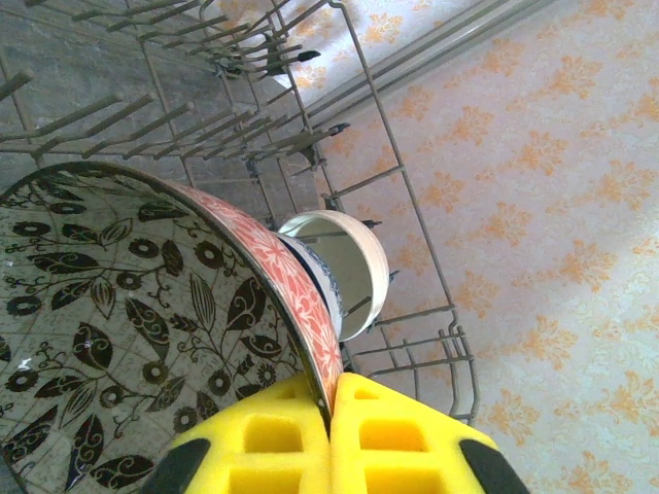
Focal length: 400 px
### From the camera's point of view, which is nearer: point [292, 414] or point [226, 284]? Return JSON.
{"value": "point [292, 414]"}

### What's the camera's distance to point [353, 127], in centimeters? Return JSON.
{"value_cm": 63.6}

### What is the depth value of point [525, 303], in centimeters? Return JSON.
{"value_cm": 46.5}

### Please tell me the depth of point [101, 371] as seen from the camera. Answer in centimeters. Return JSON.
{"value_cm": 14.2}

